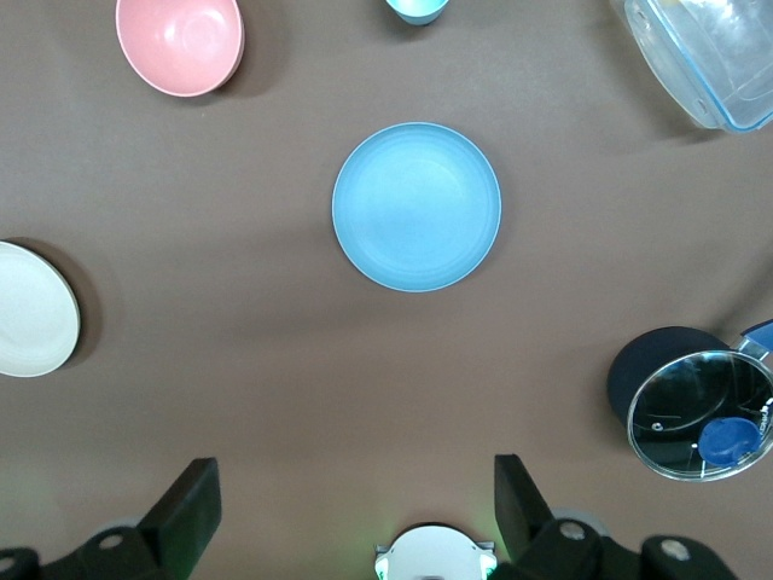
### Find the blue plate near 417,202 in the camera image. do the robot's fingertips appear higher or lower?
Lower.

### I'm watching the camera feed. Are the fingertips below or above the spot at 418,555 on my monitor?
Above.

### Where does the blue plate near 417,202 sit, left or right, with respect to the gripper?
Right.

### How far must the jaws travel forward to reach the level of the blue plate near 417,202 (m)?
Approx. 0.415 m.

